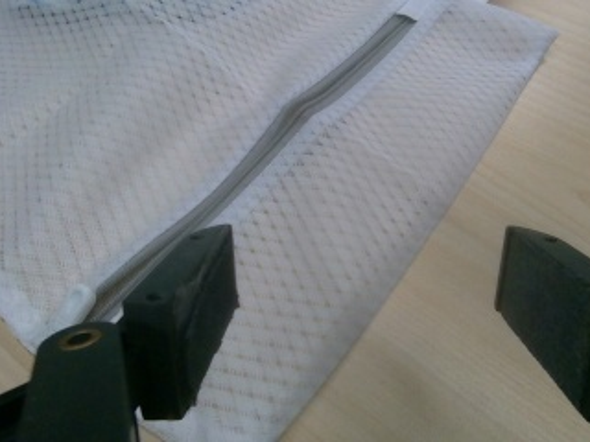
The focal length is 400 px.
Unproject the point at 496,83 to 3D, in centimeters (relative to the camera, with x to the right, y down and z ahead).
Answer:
(11.4, -7.8, 21.7)

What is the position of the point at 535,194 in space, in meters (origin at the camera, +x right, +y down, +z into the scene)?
(0.115, -0.013, 0.182)

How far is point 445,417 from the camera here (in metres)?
0.133

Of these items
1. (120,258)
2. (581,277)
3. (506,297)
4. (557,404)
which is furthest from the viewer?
(120,258)

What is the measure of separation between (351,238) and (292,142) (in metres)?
0.058

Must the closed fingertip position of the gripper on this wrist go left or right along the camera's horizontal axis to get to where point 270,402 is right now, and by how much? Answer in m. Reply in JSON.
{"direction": "left", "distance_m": 0.027}

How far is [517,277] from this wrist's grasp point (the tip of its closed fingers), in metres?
0.041

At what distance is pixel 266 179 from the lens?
0.598 feet

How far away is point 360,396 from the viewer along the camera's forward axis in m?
0.137

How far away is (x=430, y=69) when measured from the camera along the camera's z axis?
22.5 centimetres

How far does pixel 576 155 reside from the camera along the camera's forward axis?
0.631 ft

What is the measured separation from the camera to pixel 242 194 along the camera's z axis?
0.588 ft

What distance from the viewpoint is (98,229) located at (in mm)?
177

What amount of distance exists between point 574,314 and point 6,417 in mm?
93

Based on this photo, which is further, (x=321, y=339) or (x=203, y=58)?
(x=203, y=58)

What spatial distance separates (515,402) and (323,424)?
6.8cm

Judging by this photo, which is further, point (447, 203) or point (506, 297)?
point (447, 203)

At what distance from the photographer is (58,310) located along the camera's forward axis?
0.160 metres

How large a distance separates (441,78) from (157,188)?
0.534 ft

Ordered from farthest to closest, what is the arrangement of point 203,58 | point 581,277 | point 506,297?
point 203,58 > point 506,297 > point 581,277

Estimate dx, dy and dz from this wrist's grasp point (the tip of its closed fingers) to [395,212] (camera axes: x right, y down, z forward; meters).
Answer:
(0.026, -0.010, 0.062)

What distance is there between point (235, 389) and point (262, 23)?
203 millimetres

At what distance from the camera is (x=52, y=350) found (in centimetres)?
6.4

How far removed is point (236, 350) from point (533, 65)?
0.226 metres

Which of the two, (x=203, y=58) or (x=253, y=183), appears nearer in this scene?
(x=253, y=183)

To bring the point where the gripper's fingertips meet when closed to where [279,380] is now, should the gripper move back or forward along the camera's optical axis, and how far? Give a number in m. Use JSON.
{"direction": "forward", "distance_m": 0.027}

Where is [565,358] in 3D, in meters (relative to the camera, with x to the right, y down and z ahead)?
(0.050, 0.026, 0.070)
